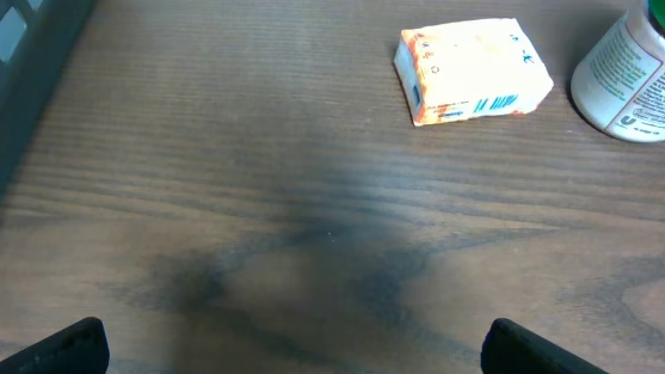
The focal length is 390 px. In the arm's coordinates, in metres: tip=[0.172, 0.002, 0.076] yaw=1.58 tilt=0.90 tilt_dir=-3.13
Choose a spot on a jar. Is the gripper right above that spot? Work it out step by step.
Jar: pixel (621, 86)
Going straight down, the gripper lands at: (290, 360)
Offset right in the picture ≈ 0.174 m
Offset up in the picture ≈ 0.135 m
Picture right, in the arm's axes = (cos(yaw), sin(yaw)) = (cos(1.58), sin(1.58)) = (-0.009, 1.000)
Picture up, in the arm's axes = (-sin(yaw), cos(yaw)) = (-1.000, -0.009)
Move = offset right × picture right + offset up × picture up = 0.174 × (-0.009, 1.000) + 0.135 × (-1.000, -0.009) = (-0.137, 0.173) m
Goal = tip + move = (0.172, 0.002) + (-0.137, 0.173) = (0.035, 0.175) m
Length of the move = √((-0.137)² + 0.173²) = 0.221 m
Lined up (within 0.02 m)? 0.221 ≥ 0.02, so no
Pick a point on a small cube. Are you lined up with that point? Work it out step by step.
Small cube: pixel (473, 72)
Going straight down, the gripper lands at: (290, 360)
Offset right in the picture ≈ 0.096 m
Offset up in the picture ≈ 0.143 m
Picture right, in the arm's axes = (cos(yaw), sin(yaw)) = (cos(1.58), sin(1.58)) = (-0.009, 1.000)
Picture up, in the arm's axes = (-sin(yaw), cos(yaw)) = (-1.000, -0.009)
Move = offset right × picture right + offset up × picture up = 0.096 × (-0.009, 1.000) + 0.143 × (-1.000, -0.009) = (-0.144, 0.095) m
Goal = tip + move = (0.172, 0.002) + (-0.144, 0.095) = (0.028, 0.097) m
Length of the move = √((-0.144)² + 0.095²) = 0.173 m
Lined up (within 0.02 m)? 0.173 ≥ 0.02, so no
